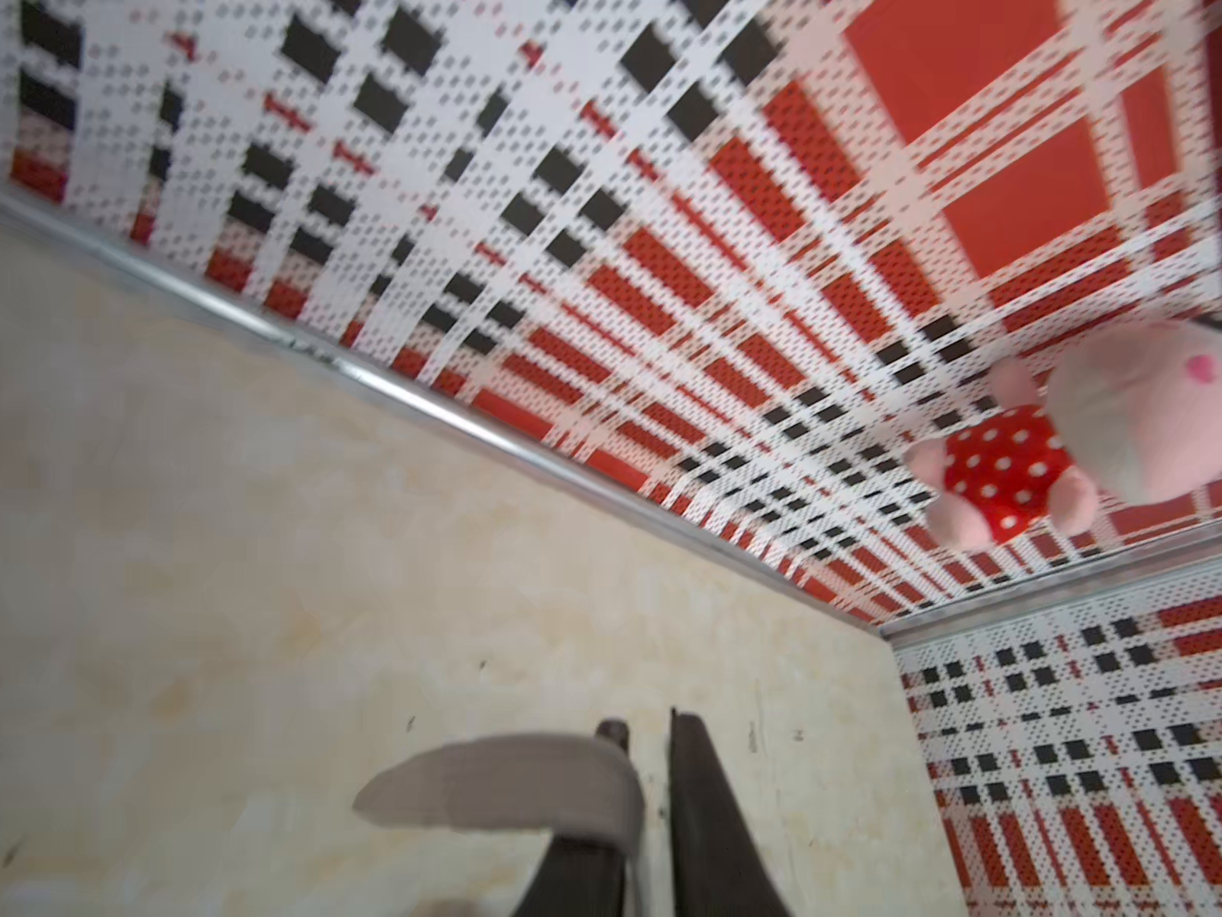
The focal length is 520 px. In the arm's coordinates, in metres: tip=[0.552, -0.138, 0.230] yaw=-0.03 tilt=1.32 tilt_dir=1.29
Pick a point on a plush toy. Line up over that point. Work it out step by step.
Plush toy: pixel (1154, 409)
Going straight down, the gripper lands at: (277, 863)
Gap right in the image ~ 0.271 m
Gap up in the image ~ 0.186 m
Image right, in the arm's axes = (cos(yaw), sin(yaw)) = (cos(-0.03), sin(-0.03)) = (1.000, -0.030)
Image up, in the arm's axes = (-sin(yaw), cos(yaw)) = (0.030, 1.000)
Move = gap right * image right + gap up * image up = 0.271 * (1.000, -0.030) + 0.186 * (0.030, 1.000) = (0.277, 0.178) m
New position = tip + move = (0.552, -0.138) + (0.277, 0.178) = (0.829, 0.040) m
Length of the move = sqrt(0.277**2 + 0.178**2) = 0.329 m
Lined up already (within 0.02 m)? 0.329 >= 0.02, so no
